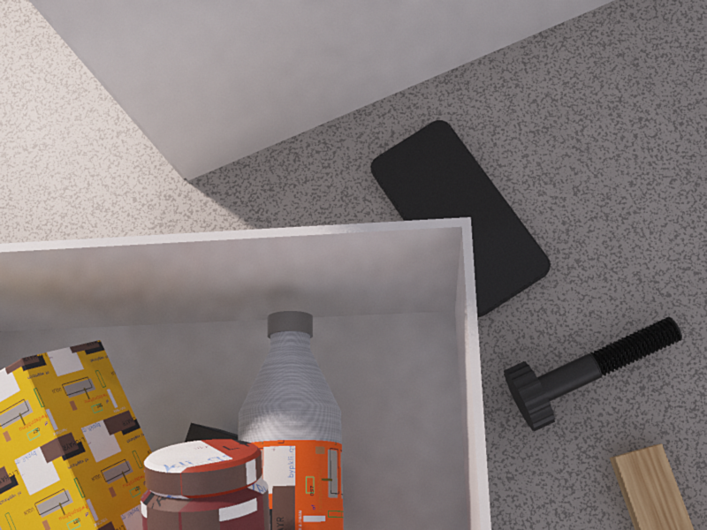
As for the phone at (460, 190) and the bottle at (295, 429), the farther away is the phone.
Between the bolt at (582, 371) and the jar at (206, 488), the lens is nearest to the jar.
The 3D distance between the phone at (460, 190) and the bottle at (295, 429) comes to 258 millimetres.
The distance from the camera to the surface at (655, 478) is 562 millimetres.
